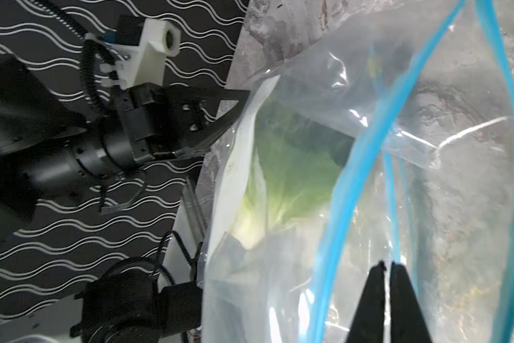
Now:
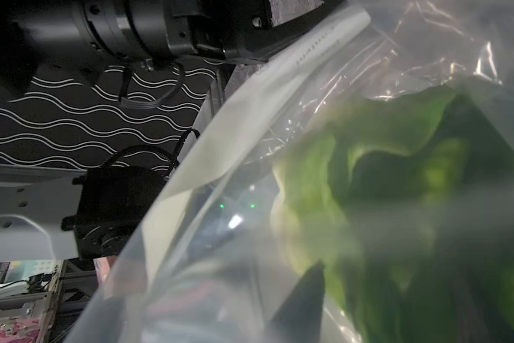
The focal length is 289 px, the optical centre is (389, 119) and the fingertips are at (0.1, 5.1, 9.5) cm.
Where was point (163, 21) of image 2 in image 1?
[129, 144]
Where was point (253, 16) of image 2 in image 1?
[190, 125]
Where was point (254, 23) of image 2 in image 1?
[191, 129]
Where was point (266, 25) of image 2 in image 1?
[200, 127]
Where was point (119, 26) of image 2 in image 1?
[98, 156]
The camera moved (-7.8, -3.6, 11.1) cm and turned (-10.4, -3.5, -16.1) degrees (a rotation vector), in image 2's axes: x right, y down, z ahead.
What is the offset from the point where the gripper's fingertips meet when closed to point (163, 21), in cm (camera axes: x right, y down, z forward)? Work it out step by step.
Same point in image 1: (129, 144)
Lens distortion: small
With the camera's turn undone = (129, 144) rotated by (10.4, 3.5, 16.1) degrees = (164, 23)
Shift in y = 23 − 21 = 2 px, too small to triangulate
Depth by eye ≈ 18.4 cm
Right of the camera ≈ -14.4 cm
Down from the camera ≈ -5.8 cm
Offset = (right, down, depth) − fingertips = (-14.4, -5.8, 18.4) − (0.1, 5.1, 9.5) = (-14.5, -10.9, 8.9) cm
Is that point where the fingertips would close? no
